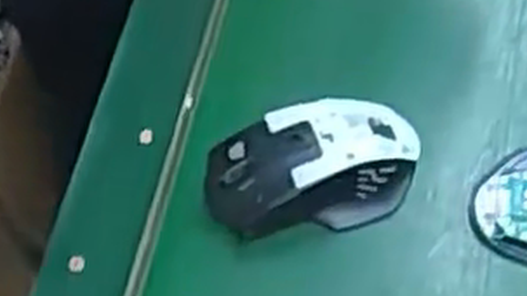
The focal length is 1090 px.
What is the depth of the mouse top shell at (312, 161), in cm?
58.2
